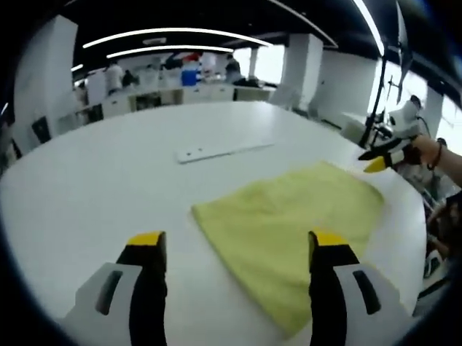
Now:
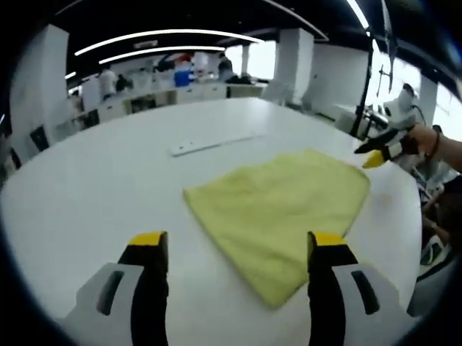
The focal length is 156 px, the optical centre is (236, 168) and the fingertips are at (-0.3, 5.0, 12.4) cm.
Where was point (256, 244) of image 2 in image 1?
[272, 270]
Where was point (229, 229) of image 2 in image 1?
[241, 252]
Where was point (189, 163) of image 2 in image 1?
[198, 172]
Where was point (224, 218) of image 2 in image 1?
[238, 241]
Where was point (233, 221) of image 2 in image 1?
[248, 244]
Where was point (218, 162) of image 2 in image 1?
[229, 173]
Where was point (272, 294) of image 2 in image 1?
[285, 322]
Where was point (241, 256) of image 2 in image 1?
[255, 283]
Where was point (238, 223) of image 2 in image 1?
[253, 246]
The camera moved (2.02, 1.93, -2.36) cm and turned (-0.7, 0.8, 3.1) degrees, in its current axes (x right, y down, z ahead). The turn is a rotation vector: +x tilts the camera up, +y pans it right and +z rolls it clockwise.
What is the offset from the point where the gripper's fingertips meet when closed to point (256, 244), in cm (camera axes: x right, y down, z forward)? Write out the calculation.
In image 1: (272, 270)
Lens distortion: too large to triangulate
Depth by eye: about 16.9 cm
Right of the camera: about 2.5 cm
Down from the camera: about 9.1 cm
From the fingertips = (right, down, depth) - fingertips = (2.5, 9.1, 16.9) - (-0.3, 5.0, 12.4) = (2.8, 4.1, 4.5) cm
Between the fingers? no
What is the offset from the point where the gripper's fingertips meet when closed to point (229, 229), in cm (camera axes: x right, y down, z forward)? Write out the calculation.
In image 1: (241, 252)
Lens distortion: too large to triangulate
Depth by eye: about 18.4 cm
Right of the camera: about -0.9 cm
Down from the camera: about 7.7 cm
From the fingertips = (right, down, depth) - fingertips = (-0.9, 7.7, 18.4) - (-0.3, 5.0, 12.4) = (-0.6, 2.7, 6.0) cm
Between the fingers? no
